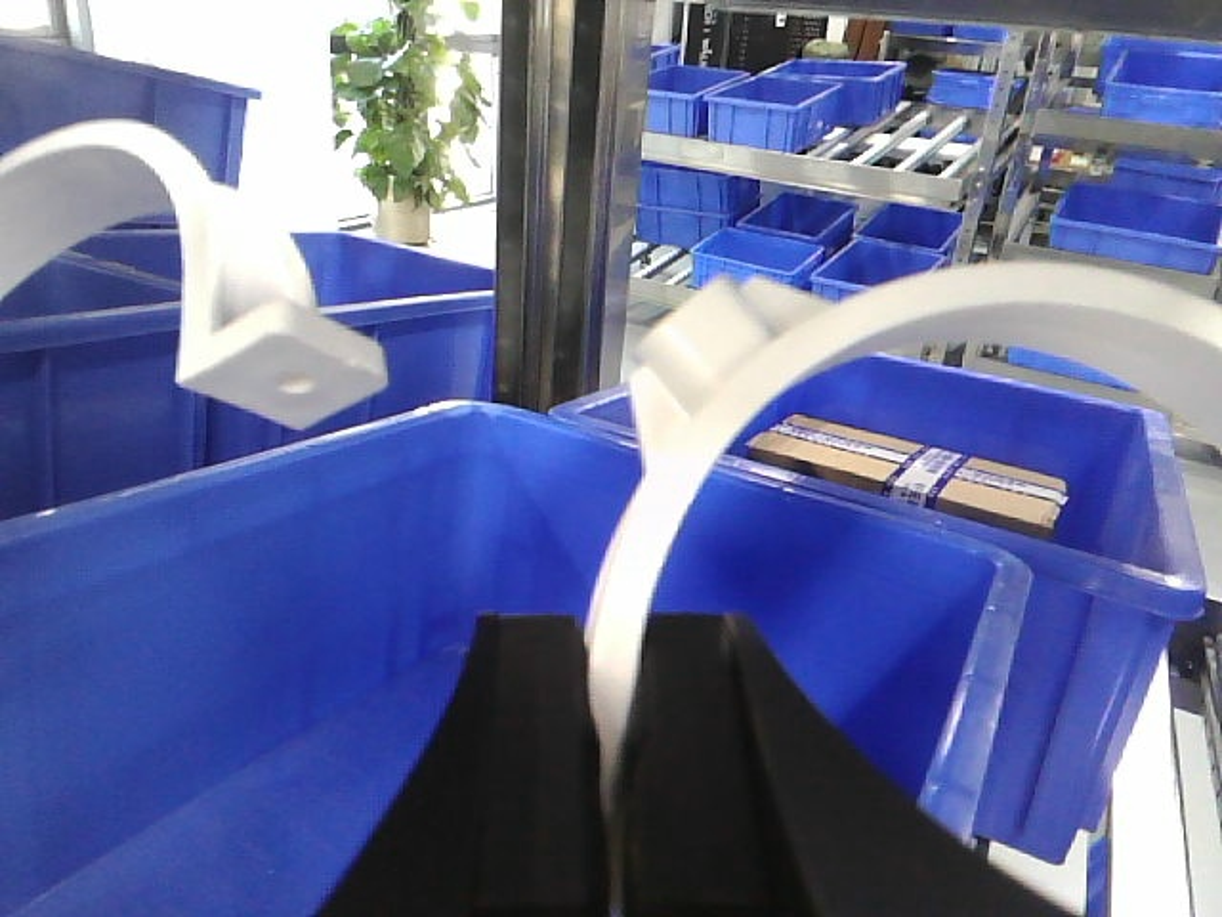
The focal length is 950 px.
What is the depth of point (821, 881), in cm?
6.7
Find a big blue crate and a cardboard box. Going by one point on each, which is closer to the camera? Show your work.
Big blue crate: at (1117, 572), depth ≈ 44.2 cm
Cardboard box: at (1003, 495), depth ≈ 77.8 cm
Comparison: 44.2 < 77.8
Closer to the camera: big blue crate
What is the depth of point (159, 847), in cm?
41.2
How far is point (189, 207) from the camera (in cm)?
20.1
